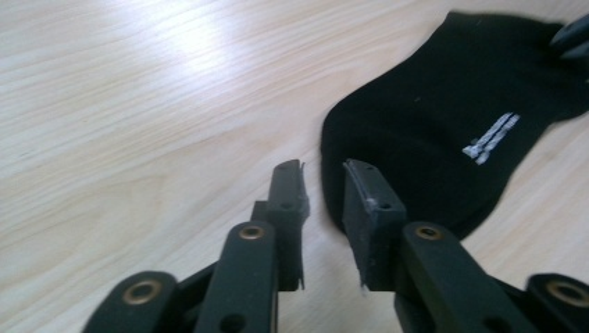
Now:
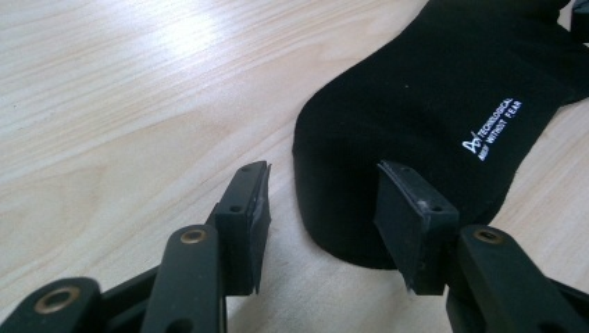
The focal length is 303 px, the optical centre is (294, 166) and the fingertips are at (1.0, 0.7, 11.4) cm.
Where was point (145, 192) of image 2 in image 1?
[201, 198]
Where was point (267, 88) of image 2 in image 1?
[303, 109]
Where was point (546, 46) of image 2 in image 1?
[542, 70]
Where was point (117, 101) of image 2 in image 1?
[172, 118]
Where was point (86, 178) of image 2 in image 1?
[149, 185]
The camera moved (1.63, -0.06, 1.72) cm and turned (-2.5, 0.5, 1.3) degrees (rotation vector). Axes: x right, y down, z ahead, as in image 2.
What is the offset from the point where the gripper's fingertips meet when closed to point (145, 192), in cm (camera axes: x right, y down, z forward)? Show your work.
Same point in image 1: (201, 198)
Lens distortion: small
Without the rotation = (201, 198) rotated by (2.5, -0.5, -1.3) degrees = (199, 187)
Shift in x = 199 - 145 = 54 px
Pixels from centre = 199 - 294 = -95 px
Depth = (focal length * move right - pixels from centre * move ahead) / shift = (303 * 1.63 - (-95) * 1.72) / 54 = (493.89 - (-163.4)) / 54 = 657.29 / 54 = 12.2 cm
Right of the camera = (x - centre x) * depth / focal length = (145 - 294) * 12.2 / 303 = -6.0 cm
Down from the camera = (y - centre y) * depth / focal length = (192 - 166) * 12.2 / 303 = 1.0 cm
Offset = (right, down, depth) - fingertips = (-6.0, 1.0, 12.2) - (1.0, 0.7, 11.4) = (-7.0, 0.3, 0.8) cm
Between the fingers? no
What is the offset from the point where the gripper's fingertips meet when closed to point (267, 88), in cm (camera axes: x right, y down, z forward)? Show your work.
Same point in image 1: (303, 109)
Lens distortion: small
Without the rotation = (303, 109) rotated by (2.5, -0.5, -1.3) degrees = (299, 95)
Shift in x = 299 - 267 = 32 px
Pixels from centre = 299 - 294 = 5 px
Depth = (focal length * move right - pixels from centre * move ahead) / shift = (303 * 1.63 - 5 * 1.72) / 32 = (493.89 - 8.6) / 32 = 485.29 / 32 = 15.2 cm
Right of the camera = (x - centre x) * depth / focal length = (267 - 294) * 15.2 / 303 = -1.4 cm
Down from the camera = (y - centre y) * depth / focal length = (88 - 166) * 15.2 / 303 = -3.9 cm
Offset = (right, down, depth) - fingertips = (-1.4, -3.9, 15.2) - (1.0, 0.7, 11.4) = (-2.4, -4.6, 3.8) cm
Between the fingers? no
